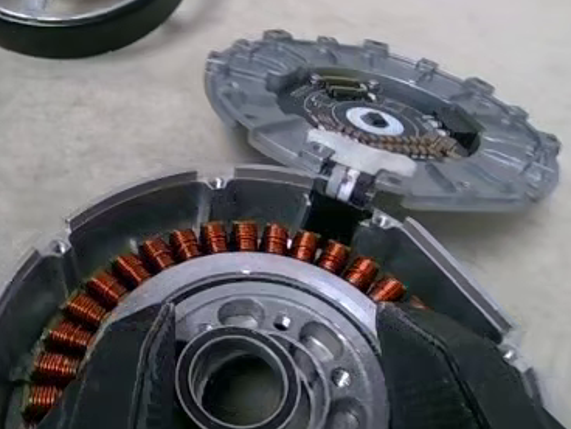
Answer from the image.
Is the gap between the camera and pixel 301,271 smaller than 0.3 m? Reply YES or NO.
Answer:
YES.
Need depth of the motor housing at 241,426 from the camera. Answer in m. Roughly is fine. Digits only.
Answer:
0.10
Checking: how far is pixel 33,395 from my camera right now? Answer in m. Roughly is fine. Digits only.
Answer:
0.09
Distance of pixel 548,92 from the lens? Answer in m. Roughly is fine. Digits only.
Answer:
0.22
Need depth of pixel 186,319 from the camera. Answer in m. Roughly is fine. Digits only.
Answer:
0.11
